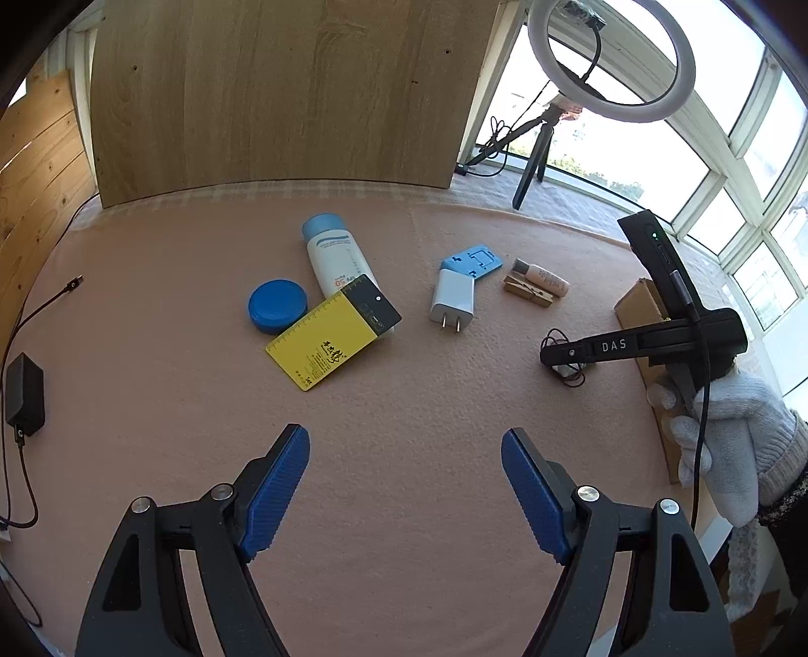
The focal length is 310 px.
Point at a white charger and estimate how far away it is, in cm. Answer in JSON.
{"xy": [453, 299], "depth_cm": 26.6}
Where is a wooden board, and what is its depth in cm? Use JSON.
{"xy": [391, 92], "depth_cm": 29.7}
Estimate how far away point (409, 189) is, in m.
0.397
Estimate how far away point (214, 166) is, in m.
0.308
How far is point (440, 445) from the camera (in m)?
0.219
